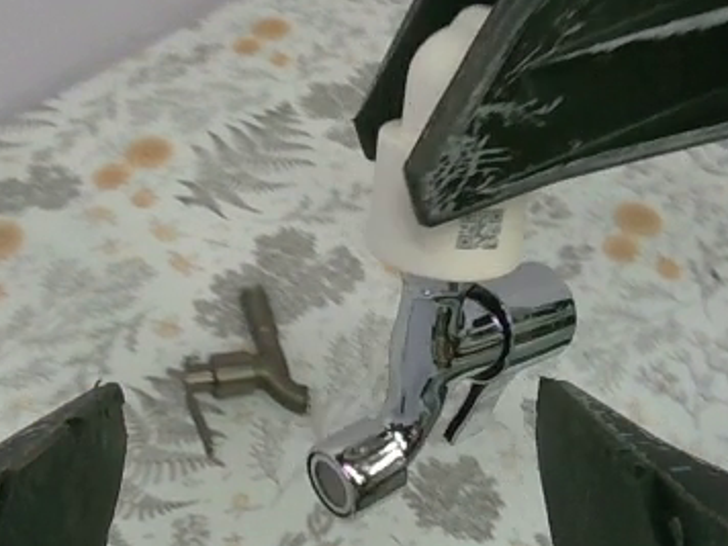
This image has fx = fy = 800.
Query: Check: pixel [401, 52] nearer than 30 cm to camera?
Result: Yes.
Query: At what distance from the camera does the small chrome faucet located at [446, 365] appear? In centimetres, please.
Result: 20.3 cm.
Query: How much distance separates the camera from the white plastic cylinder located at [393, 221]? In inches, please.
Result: 7.2 in.
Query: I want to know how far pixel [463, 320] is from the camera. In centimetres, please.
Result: 19.9 cm.
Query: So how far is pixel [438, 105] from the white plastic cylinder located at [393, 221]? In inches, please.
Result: 1.2 in.
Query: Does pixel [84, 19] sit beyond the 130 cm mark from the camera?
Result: No.
